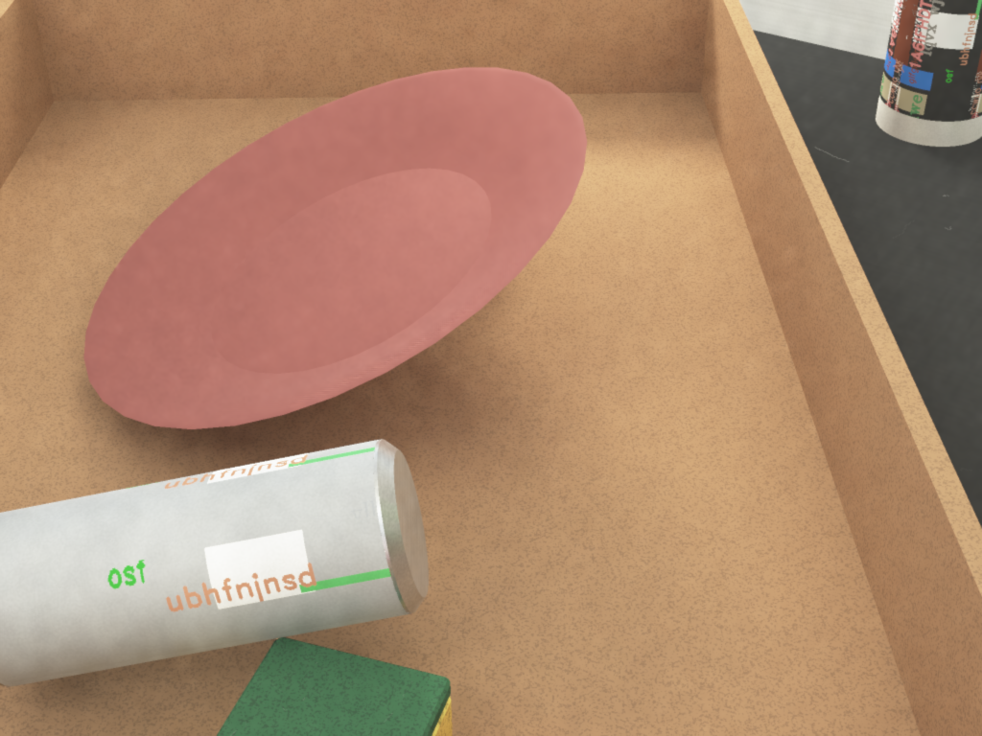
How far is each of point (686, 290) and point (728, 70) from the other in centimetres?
15.7

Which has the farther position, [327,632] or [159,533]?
[327,632]

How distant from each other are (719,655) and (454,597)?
9.1 centimetres

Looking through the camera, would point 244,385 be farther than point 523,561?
Yes

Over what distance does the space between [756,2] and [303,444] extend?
2.200 feet

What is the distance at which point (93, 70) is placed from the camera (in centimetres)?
78.3

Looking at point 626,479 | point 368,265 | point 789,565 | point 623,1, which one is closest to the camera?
point 789,565

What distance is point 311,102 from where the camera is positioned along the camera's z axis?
0.789m

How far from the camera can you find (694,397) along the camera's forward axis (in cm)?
54.9

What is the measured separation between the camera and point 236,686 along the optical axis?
42.6 centimetres

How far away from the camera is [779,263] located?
59.3 centimetres

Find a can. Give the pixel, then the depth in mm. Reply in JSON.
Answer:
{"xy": [209, 562], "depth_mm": 382}

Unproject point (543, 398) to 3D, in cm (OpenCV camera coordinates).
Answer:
(2.1, 1.2, 54.9)

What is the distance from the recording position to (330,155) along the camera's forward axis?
0.633 meters

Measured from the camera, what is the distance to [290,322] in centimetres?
55.3

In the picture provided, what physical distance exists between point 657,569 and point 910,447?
0.101 metres

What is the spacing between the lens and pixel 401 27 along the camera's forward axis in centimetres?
77.0

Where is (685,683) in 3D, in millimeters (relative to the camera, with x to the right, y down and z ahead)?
(62, 100, 425)
